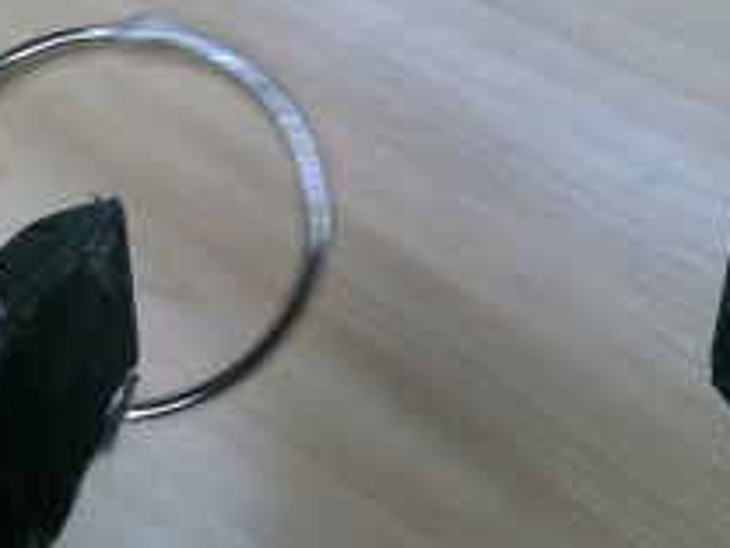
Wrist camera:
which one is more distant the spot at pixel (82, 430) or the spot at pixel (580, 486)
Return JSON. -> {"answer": "spot at pixel (580, 486)"}
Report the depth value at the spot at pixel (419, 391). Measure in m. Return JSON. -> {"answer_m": 0.167}
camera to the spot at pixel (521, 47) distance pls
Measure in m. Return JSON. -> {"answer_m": 0.173}
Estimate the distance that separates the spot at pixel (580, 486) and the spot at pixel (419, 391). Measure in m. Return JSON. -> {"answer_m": 0.040}
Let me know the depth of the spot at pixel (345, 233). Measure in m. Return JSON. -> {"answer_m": 0.169}
